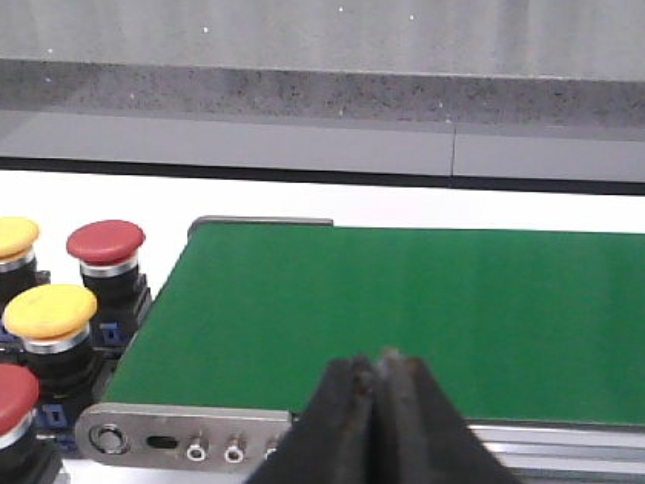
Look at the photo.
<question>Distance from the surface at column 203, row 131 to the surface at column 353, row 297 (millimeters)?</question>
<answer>326</answer>
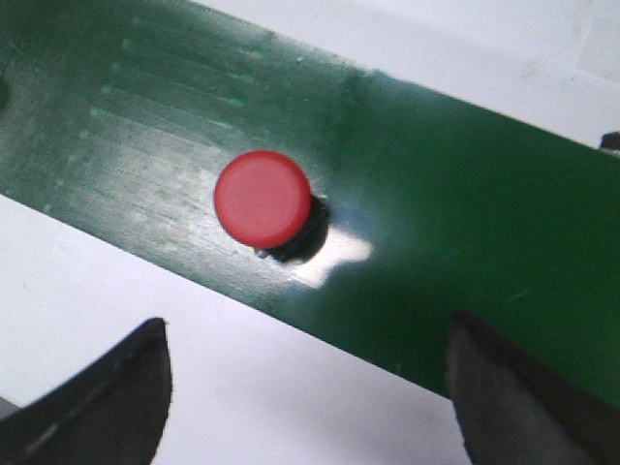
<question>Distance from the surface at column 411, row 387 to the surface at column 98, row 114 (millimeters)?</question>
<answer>251</answer>
